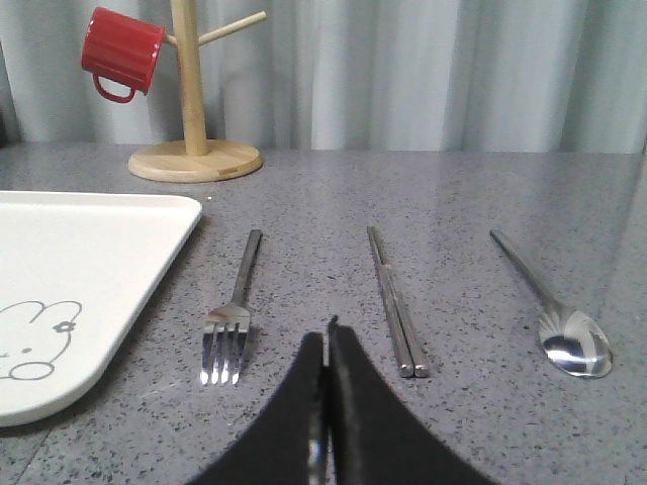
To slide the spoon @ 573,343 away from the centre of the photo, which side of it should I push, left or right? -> left
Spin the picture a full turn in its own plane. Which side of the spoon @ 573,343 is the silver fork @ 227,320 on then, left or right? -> left
